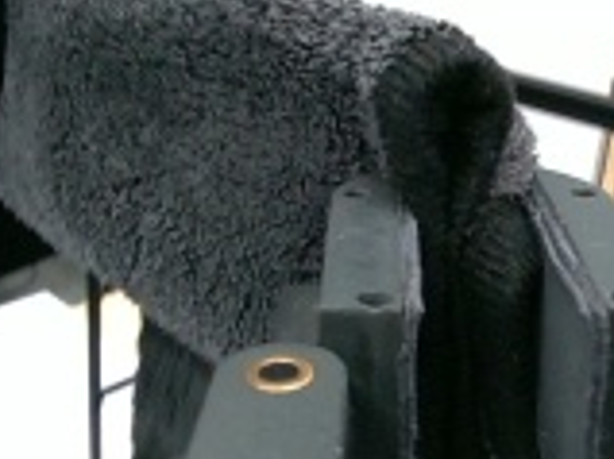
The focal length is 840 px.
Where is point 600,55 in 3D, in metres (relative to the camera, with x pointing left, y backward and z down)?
(-0.490, -1.347, -0.290)

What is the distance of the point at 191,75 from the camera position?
0.429 ft

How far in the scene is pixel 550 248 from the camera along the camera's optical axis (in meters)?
0.09

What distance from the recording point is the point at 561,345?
82 millimetres

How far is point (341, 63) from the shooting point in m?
0.10

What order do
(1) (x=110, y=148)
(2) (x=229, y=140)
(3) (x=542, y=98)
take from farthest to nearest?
(3) (x=542, y=98)
(1) (x=110, y=148)
(2) (x=229, y=140)

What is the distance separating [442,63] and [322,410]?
48 mm

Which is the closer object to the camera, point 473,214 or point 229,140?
point 473,214

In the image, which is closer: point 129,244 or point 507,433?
point 507,433

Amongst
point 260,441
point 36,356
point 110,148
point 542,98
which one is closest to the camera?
point 260,441

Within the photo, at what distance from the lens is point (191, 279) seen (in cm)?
13.9

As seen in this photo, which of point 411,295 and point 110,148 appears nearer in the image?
point 411,295

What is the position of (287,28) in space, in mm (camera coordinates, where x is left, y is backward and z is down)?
(2, -112, -27)

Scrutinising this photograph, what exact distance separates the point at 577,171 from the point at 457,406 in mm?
1414

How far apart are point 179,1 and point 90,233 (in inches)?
2.04

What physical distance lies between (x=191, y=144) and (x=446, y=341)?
5.7 centimetres

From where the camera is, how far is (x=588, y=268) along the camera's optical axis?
79 mm

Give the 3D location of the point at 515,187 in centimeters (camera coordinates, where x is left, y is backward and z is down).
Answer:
(-2.6, -10.1, -0.5)

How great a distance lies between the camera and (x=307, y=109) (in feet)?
0.36

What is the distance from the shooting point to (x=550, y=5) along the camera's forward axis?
138.4cm

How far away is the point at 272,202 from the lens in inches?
4.67

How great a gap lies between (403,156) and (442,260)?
13 mm

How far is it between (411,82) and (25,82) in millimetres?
103
